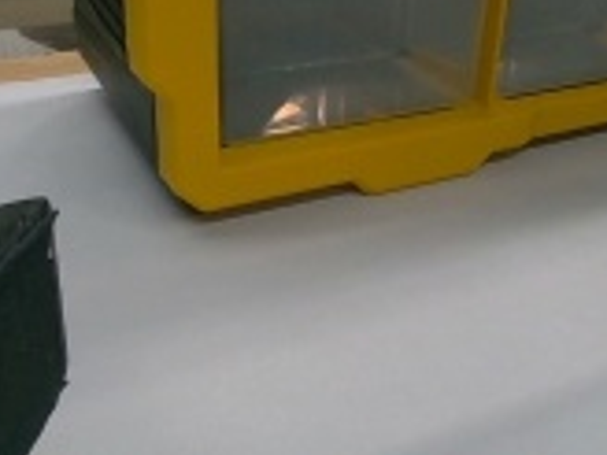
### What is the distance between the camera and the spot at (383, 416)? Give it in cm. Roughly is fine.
Around 21 cm

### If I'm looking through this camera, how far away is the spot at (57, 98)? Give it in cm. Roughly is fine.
Around 39 cm

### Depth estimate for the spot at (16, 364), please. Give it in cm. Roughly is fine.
Around 9 cm

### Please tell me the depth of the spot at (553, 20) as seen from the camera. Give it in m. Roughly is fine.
Around 0.33 m

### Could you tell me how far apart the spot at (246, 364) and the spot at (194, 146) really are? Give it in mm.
Around 79 mm

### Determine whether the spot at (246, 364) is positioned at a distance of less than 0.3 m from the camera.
Yes

